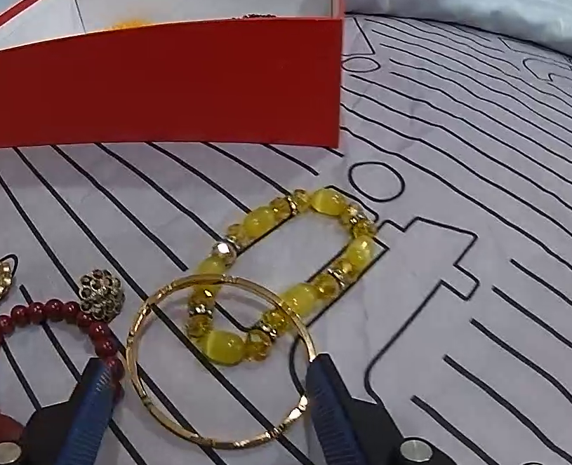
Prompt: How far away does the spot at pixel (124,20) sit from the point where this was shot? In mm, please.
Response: Around 331 millimeters.

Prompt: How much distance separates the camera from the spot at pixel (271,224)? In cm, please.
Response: Approximately 17.1 centimeters.

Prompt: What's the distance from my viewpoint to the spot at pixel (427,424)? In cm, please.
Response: About 12.0 centimeters.

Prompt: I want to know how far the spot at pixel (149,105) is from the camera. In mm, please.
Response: The camera is 196 millimeters from the spot at pixel (149,105).

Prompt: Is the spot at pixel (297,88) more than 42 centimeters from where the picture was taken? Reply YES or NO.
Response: NO

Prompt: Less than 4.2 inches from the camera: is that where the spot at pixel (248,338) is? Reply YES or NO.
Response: NO

